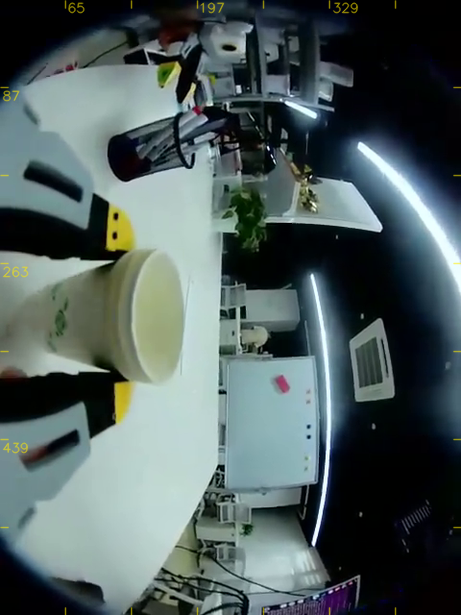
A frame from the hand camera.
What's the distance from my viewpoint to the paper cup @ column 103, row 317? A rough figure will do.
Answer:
roughly 7 cm
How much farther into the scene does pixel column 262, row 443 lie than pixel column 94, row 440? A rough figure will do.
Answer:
roughly 92 cm
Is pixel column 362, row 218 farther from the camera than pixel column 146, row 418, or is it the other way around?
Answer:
pixel column 362, row 218
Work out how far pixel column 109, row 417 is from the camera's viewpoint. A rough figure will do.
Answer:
roughly 7 cm
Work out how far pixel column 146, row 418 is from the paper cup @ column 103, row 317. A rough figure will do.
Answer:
roughly 28 cm
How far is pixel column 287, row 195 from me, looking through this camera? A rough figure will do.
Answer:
roughly 121 cm
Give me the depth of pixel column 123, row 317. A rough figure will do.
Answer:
roughly 7 cm
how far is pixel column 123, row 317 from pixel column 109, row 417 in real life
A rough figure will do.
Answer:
roughly 5 cm
